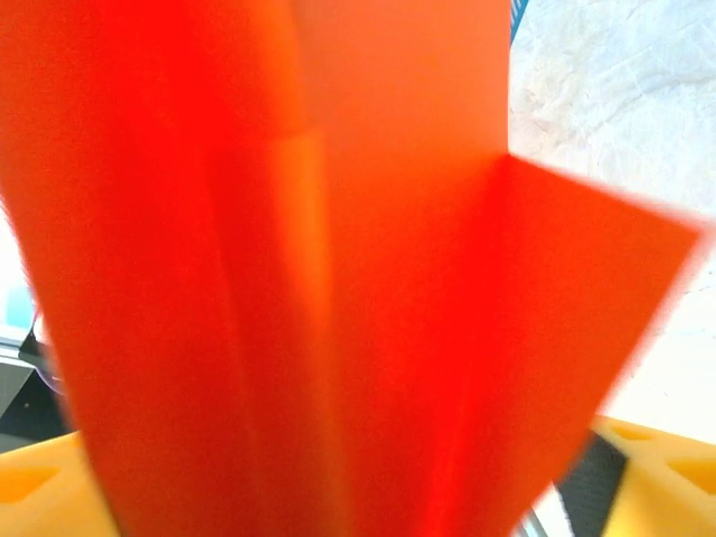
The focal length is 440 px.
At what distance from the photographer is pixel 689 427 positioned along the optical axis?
26.0 centimetres

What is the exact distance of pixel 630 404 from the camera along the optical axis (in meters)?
0.30

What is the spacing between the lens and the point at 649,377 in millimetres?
294

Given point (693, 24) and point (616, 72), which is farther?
point (616, 72)

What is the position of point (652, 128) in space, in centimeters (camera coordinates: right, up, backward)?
(23.7, 11.2, -34.4)

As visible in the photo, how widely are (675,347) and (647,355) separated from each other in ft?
0.07

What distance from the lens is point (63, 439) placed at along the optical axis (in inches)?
3.06

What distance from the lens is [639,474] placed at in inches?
2.55

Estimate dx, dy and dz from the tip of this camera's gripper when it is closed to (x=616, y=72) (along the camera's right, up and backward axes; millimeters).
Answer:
(241, 217, -307)

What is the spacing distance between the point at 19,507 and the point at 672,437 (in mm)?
101

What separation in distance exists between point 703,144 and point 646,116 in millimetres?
68

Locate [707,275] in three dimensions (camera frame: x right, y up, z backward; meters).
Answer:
(0.223, -0.004, -0.273)

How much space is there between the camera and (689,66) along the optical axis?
1.064 ft

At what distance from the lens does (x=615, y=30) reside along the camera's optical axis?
0.41m

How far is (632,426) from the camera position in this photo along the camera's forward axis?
80 mm

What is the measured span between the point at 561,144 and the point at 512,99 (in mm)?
167

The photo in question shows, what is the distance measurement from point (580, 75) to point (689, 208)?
0.745ft

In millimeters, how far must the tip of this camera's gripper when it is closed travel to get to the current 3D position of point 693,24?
415

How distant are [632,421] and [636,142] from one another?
0.22 meters

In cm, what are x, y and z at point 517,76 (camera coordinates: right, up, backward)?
(22.5, 26.4, -59.7)

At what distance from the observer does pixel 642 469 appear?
0.07 metres
